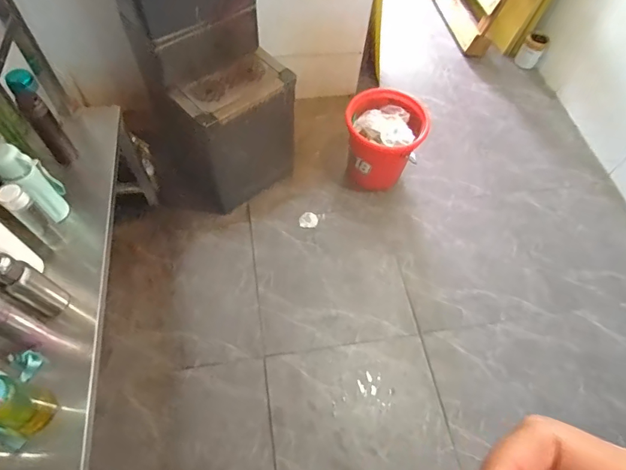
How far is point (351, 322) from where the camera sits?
5.133ft

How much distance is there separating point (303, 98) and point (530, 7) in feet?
4.414

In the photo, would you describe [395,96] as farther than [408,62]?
No

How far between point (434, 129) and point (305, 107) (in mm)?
680

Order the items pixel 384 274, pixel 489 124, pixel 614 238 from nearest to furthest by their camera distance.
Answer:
pixel 384 274
pixel 614 238
pixel 489 124

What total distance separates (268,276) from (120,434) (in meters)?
0.736

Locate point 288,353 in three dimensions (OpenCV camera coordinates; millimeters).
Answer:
(-91, 438, 1487)

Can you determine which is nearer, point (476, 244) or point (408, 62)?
point (476, 244)

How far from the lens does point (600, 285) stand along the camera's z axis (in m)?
1.682

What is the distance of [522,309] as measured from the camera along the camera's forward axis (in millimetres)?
1575

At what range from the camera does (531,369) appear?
1.512m

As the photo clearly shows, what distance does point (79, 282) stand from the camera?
1072 mm

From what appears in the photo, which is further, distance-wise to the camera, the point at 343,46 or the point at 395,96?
the point at 343,46

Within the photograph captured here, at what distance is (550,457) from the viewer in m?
0.161

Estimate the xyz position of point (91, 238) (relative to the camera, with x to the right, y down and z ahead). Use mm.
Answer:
(-596, 10, 1087)

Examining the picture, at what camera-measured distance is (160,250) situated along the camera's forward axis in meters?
1.692

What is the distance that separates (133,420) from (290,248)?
838mm

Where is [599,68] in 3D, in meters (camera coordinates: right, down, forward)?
(1.388, -0.806, 1.954)

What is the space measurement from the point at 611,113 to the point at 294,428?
201.6 centimetres

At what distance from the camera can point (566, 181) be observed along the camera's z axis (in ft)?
6.284

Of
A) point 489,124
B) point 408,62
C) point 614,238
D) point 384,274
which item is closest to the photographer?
point 384,274

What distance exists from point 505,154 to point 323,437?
1.584m

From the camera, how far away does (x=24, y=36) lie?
3.555 ft
